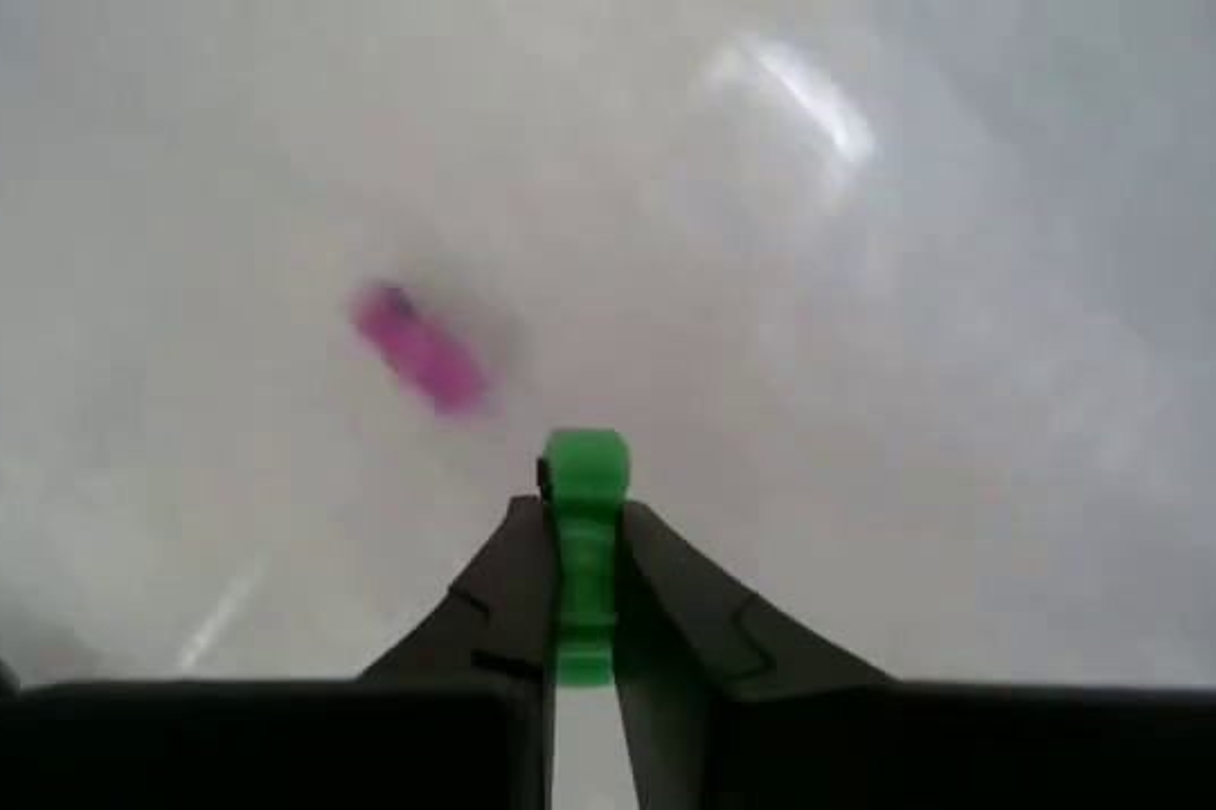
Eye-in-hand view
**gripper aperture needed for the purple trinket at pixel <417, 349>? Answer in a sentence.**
Side to side, the width of the purple trinket at pixel <417, 349> is about 1.6 cm.

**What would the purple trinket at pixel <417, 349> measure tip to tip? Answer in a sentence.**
The true length of the purple trinket at pixel <417, 349>, not its pixel size, is 3.6 cm.

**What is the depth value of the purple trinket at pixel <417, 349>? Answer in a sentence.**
The estimated depth of the purple trinket at pixel <417, 349> from the camera is 16.3 cm.

